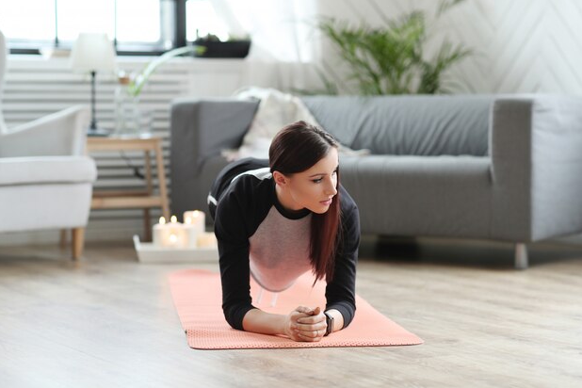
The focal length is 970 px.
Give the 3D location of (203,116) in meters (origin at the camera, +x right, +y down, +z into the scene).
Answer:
(-0.38, -0.34, 4.22)

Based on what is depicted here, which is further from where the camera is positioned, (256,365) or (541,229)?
(541,229)

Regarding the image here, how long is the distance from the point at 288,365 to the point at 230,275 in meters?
0.33

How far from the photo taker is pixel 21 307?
2833mm

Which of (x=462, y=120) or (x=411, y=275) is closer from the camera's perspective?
(x=411, y=275)

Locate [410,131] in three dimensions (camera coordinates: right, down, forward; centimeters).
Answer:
(53, -28, 430)

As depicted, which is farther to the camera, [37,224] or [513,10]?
[513,10]

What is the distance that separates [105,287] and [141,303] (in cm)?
35

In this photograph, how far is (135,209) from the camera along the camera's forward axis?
16.1ft

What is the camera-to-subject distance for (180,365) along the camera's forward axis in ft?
6.79

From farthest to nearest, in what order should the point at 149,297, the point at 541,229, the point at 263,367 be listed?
the point at 541,229
the point at 149,297
the point at 263,367

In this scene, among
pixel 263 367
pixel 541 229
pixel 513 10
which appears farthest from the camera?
pixel 513 10

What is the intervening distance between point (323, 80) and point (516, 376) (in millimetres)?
3149

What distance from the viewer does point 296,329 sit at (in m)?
2.25

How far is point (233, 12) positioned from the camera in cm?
494

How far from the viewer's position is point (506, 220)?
11.6ft

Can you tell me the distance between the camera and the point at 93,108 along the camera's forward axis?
455cm

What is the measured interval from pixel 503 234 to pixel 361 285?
0.65 metres

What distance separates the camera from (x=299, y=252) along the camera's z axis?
2.43 metres

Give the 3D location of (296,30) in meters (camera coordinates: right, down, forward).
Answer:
(0.03, -0.84, 4.98)

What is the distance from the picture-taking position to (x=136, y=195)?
15.3 feet

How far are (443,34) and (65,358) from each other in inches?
132

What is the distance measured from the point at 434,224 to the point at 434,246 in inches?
29.3
